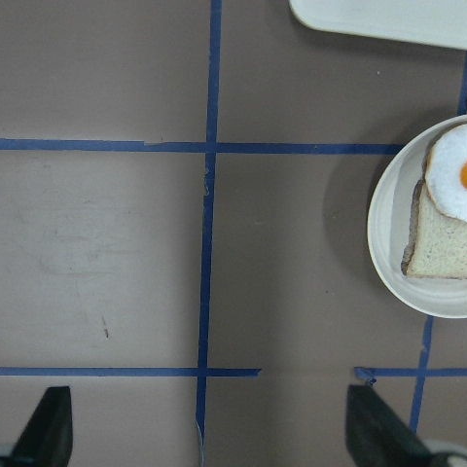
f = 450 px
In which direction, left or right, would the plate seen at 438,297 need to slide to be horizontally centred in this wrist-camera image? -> Left
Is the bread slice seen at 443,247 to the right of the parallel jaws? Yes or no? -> Yes
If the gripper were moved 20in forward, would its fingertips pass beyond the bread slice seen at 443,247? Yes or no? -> Yes
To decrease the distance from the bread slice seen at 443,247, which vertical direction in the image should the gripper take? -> Up
